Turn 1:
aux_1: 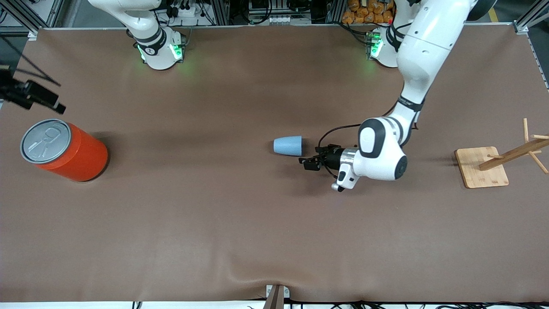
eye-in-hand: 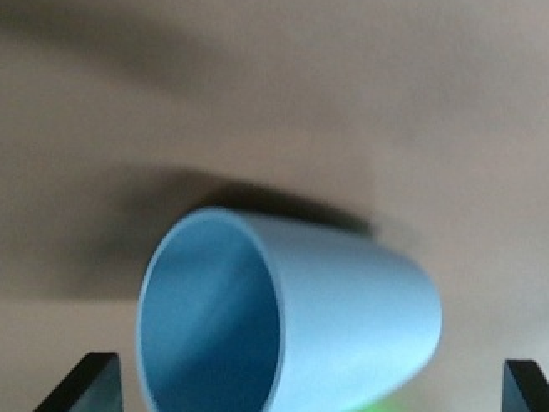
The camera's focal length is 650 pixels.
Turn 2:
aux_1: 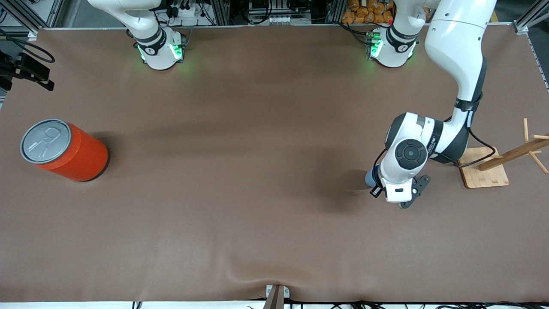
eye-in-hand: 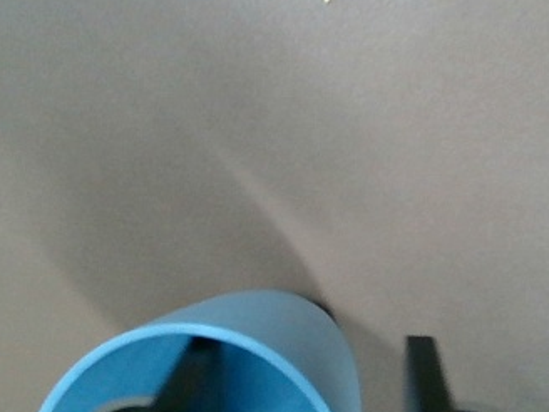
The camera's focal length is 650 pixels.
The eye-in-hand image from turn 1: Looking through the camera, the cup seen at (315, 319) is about 202 mm away.
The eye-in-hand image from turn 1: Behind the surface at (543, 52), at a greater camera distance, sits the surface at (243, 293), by 38 mm.
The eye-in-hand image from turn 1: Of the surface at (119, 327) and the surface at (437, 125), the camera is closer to the surface at (437, 125).
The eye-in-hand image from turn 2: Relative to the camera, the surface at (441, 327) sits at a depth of 240 mm.
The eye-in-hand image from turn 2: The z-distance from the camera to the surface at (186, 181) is 256 mm.
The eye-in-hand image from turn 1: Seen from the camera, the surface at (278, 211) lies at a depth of 246 mm.
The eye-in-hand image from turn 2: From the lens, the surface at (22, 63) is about 266 mm away.
